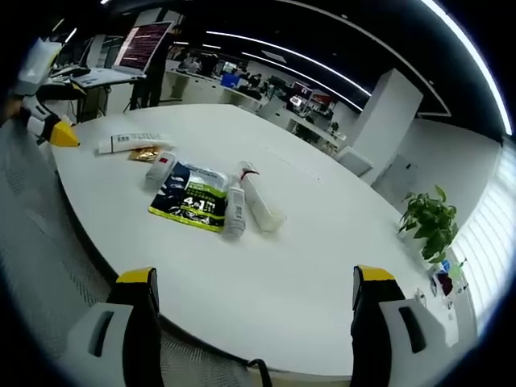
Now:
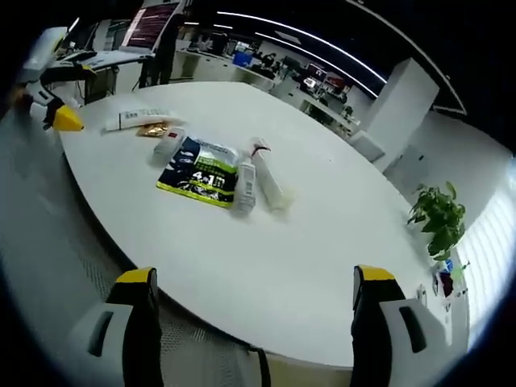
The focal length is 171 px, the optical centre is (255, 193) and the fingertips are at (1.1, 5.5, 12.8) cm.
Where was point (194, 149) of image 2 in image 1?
[184, 174]
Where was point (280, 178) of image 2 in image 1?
[268, 199]
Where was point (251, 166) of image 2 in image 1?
[241, 190]
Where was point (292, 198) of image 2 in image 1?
[281, 219]
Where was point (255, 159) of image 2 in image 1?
[244, 182]
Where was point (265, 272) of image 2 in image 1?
[258, 292]
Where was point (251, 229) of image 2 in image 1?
[243, 252]
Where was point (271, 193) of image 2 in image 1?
[260, 214]
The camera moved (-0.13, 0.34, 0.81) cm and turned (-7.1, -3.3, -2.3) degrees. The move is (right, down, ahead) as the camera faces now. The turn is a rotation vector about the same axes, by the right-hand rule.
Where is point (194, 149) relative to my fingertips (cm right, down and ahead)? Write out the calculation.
Same point in image 1: (184, 174)
Lens distortion: small
Without the rotation = (184, 174) rotated by (7.1, 3.3, 2.3) degrees = (195, 150)
Shift in x = 195 - 194 = 1 px, too small to triangulate
Estimated depth ≈ 29.9 cm
Right of the camera ≈ -11.4 cm
Down from the camera ≈ -8.3 cm
Offset = (right, down, depth) - fingertips = (-11.4, -8.3, 29.9) - (1.1, 5.5, 12.8) = (-12.5, -13.8, 17.1) cm
If I closed now, would that point be between the fingertips? no
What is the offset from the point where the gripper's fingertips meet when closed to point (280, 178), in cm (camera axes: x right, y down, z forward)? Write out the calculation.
Same point in image 1: (268, 199)
Lens distortion: small
Without the rotation = (268, 199) rotated by (7.1, 3.3, 2.3) degrees = (278, 178)
Shift in x = 278 - 280 = -2 px, too small to triangulate
Estimated depth ≈ 27.8 cm
Right of the camera = (x - centre x) · depth / focal length = (280 - 255) · 27.8 / 171 = 4.1 cm
Down from the camera = (y - centre y) · depth / focal length = (178 - 193) · 27.8 / 171 = -2.4 cm
Offset = (right, down, depth) - fingertips = (4.1, -2.4, 27.8) - (1.1, 5.5, 12.8) = (3.0, -7.9, 15.0) cm
If I closed now, would that point be between the fingertips? no
